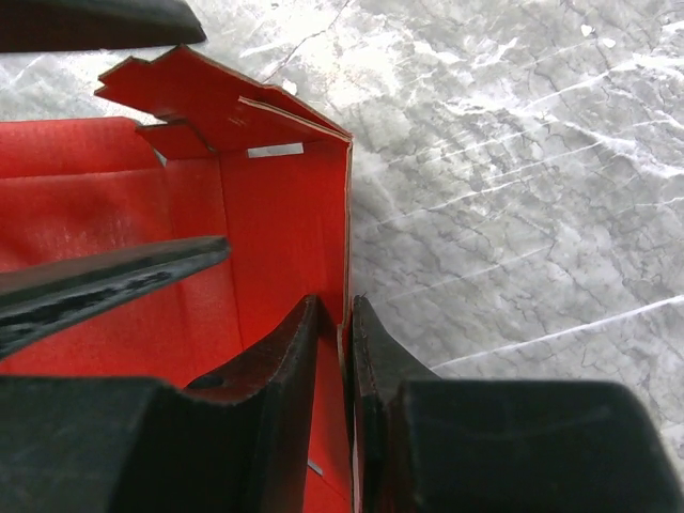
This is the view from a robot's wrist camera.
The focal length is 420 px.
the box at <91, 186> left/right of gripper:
Left
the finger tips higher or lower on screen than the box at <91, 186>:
Lower
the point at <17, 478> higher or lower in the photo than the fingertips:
Lower
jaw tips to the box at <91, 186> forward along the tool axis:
48 millimetres
